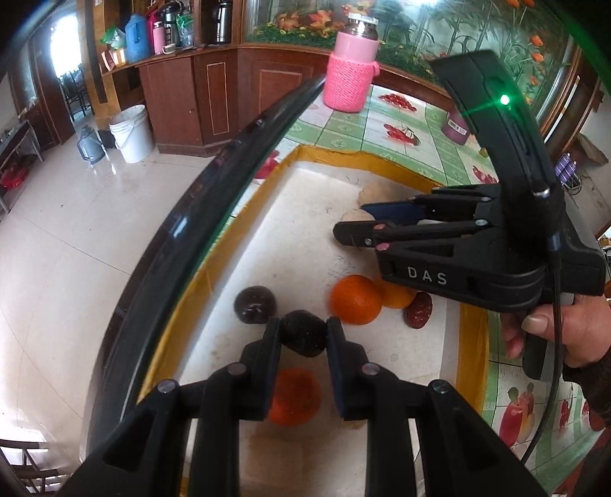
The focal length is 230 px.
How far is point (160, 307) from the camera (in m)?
0.146
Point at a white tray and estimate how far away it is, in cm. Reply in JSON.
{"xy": [302, 229], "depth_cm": 20.0}
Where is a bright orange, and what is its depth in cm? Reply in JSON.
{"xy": [356, 299], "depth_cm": 14.4}
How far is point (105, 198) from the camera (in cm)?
110.9
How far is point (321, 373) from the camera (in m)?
0.145
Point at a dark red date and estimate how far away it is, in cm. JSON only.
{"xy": [419, 311], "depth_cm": 15.5}
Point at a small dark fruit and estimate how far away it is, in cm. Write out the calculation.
Location: (304, 333)
Endpoints: (293, 351), (313, 314)
Apparent size = √((313 − 293)² + (351 − 314)²) = 42 px
Physical size ≈ 2.2 cm
Distance from the camera = focal length × physical size / apparent size = 230 × 2.2 / 42 = 12.0 cm
